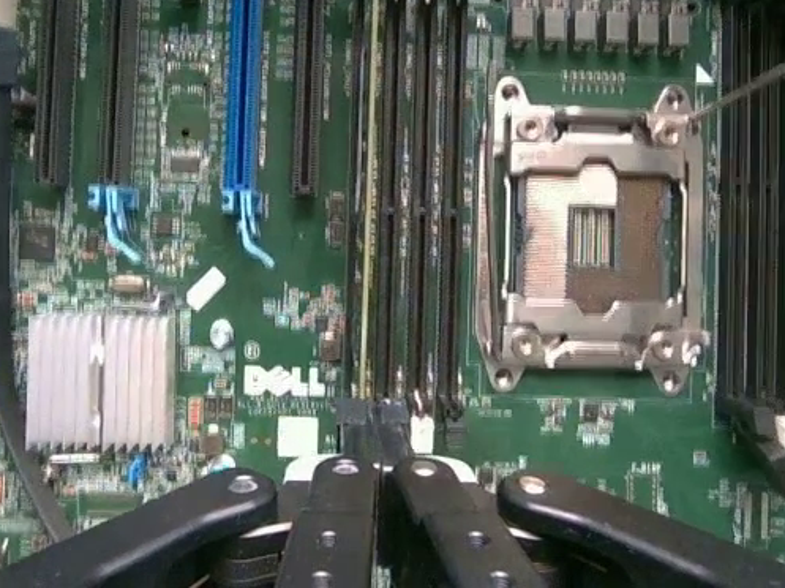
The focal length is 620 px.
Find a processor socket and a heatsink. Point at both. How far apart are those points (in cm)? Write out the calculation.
Processor socket: pixel (591, 239), depth ≈ 20.4 cm
Heatsink: pixel (100, 367), depth ≈ 19.4 cm
Difference across the image ≈ 16.3 cm
Depth difference = 20.4 - 19.4 = 1.0 cm
Straight-line distance = √(difference across the image² + depth difference²) = √(16.3² + 1.0²) = 16.3 cm
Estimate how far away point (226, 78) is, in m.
0.207
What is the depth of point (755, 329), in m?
0.206
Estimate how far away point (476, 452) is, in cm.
20.4
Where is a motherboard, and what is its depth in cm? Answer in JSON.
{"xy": [353, 144], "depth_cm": 20.5}
